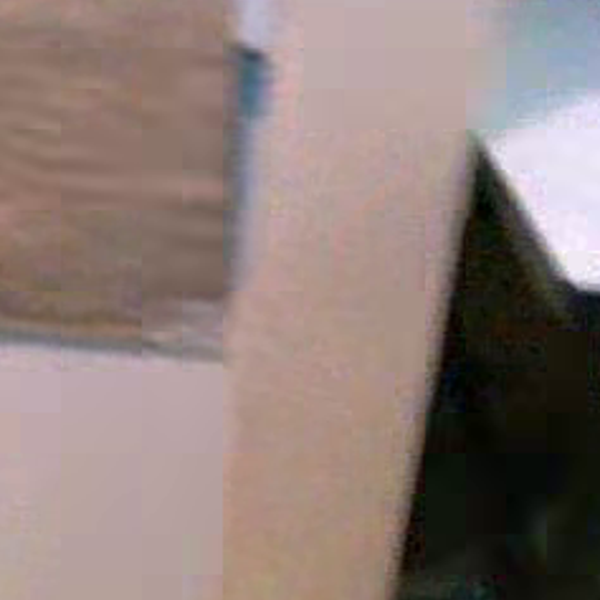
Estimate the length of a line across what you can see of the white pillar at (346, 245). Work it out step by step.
Real span: about 9.8 cm
Edges: (241, 232), (455, 260)
Apparent span = sqrt((455 - 241)^2 + (260 - 232)^2) = 216 px
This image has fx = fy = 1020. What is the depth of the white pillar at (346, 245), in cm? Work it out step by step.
Distance from the camera = focal length * real span / apparent span = 1020 * 9.8 / 216 = 46.3 cm
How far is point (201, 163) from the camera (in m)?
0.455
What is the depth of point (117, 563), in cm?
57.1
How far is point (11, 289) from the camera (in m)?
0.494
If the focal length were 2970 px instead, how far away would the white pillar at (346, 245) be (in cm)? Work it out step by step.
Distance from the camera = focal length * real span / apparent span = 2970 * 9.8 / 216 = 134.8 cm
